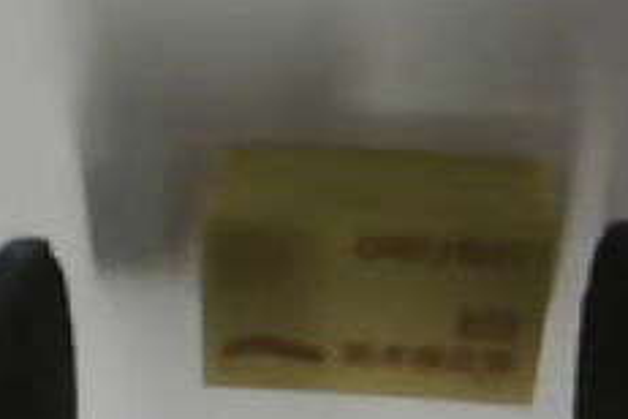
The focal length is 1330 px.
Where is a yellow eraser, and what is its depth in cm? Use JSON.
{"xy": [365, 270], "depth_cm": 11.7}
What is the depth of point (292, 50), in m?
0.114
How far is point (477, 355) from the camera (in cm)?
12.1
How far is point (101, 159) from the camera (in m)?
0.120
